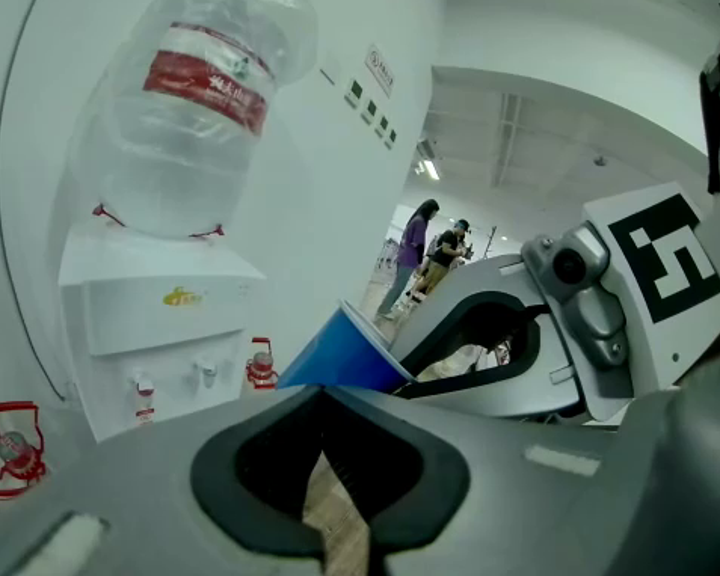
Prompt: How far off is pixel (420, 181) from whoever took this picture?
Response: 537.3 centimetres

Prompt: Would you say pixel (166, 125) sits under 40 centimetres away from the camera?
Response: yes

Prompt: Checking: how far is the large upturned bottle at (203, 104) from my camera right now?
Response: 17.8 centimetres

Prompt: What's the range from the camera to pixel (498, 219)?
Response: 531.3 centimetres

